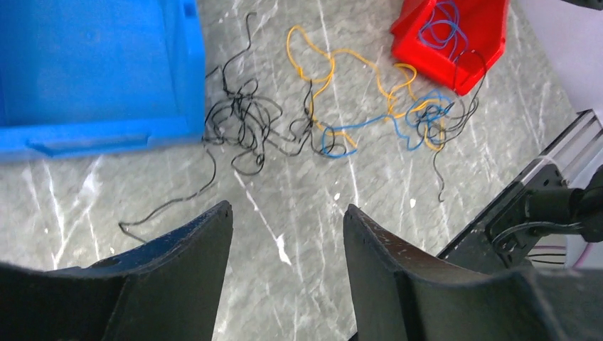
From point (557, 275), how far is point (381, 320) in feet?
0.175

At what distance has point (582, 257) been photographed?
484mm

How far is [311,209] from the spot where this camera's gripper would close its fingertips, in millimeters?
183

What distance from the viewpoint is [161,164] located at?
0.923 feet

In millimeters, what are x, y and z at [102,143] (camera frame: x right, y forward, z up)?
(-147, 226, 21)

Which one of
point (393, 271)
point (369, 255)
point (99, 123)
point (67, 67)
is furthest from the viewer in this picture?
point (67, 67)

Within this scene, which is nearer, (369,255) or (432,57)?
(369,255)

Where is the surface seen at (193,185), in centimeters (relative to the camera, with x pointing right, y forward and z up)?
(-10.1, 28.9, -1.2)

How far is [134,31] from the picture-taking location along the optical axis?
11.29 inches

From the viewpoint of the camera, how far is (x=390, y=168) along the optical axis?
378 mm

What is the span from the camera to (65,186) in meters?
0.251

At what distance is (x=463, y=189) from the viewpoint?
41.8 cm

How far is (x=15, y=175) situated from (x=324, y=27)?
34.0cm

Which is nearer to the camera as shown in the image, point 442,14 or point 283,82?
point 283,82

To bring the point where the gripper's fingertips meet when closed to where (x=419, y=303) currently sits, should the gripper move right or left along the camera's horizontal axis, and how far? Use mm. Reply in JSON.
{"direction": "right", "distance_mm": 27}

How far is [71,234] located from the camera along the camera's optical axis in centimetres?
24.7

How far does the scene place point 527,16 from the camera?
0.574 metres

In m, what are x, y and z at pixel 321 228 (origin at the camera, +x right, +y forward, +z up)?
(0.023, 0.331, -0.060)

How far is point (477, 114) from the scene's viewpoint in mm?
455

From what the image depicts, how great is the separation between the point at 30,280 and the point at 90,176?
0.858 feet

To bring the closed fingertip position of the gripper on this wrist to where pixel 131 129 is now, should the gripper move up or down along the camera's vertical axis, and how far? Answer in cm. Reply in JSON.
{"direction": "up", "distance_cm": 4.9}

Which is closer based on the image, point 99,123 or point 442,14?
point 99,123

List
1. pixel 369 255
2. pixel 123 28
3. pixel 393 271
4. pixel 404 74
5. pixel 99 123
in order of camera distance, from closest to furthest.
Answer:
pixel 393 271
pixel 369 255
pixel 99 123
pixel 123 28
pixel 404 74

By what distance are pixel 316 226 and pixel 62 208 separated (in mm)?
229

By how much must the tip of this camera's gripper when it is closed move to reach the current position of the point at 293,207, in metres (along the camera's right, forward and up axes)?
(-0.002, 0.173, -0.020)

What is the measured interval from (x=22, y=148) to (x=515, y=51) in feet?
2.174

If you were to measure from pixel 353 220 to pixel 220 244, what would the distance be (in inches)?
2.13
